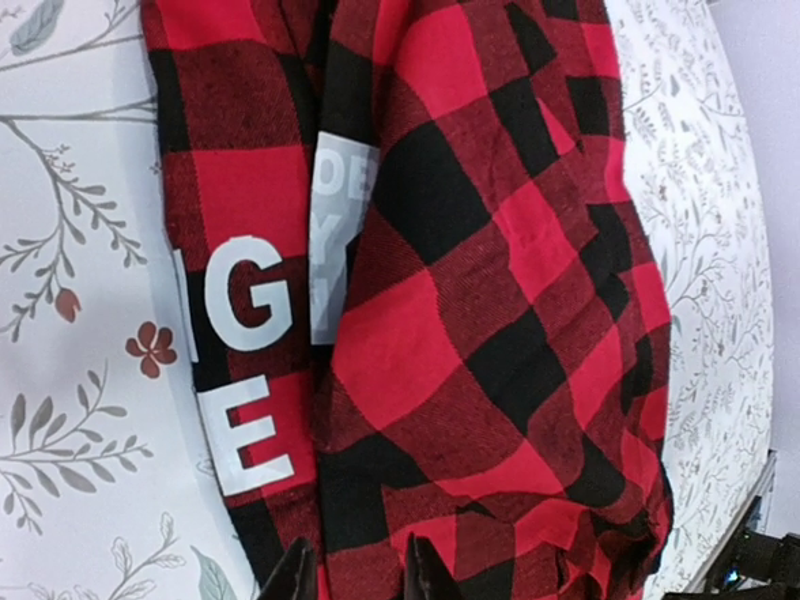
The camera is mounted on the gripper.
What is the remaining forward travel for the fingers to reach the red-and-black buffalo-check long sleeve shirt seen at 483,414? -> The red-and-black buffalo-check long sleeve shirt seen at 483,414: 61 millimeters.
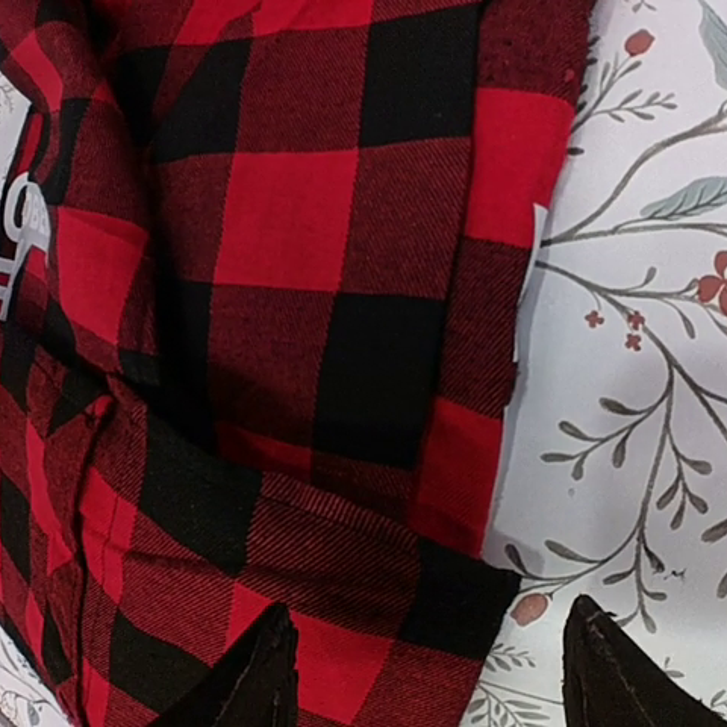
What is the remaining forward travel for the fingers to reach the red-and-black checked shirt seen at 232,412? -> The red-and-black checked shirt seen at 232,412: 53 millimeters.
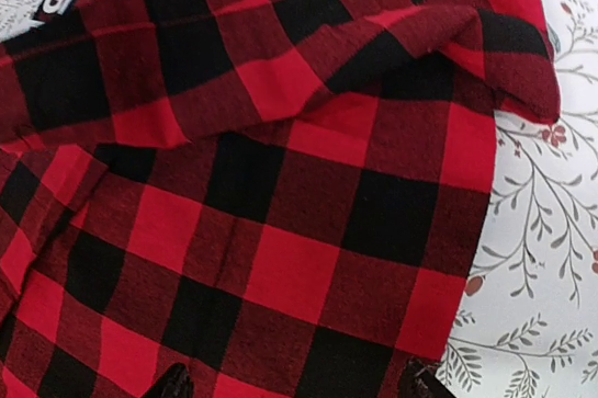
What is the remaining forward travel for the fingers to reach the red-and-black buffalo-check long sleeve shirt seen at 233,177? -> The red-and-black buffalo-check long sleeve shirt seen at 233,177: 116 millimeters.
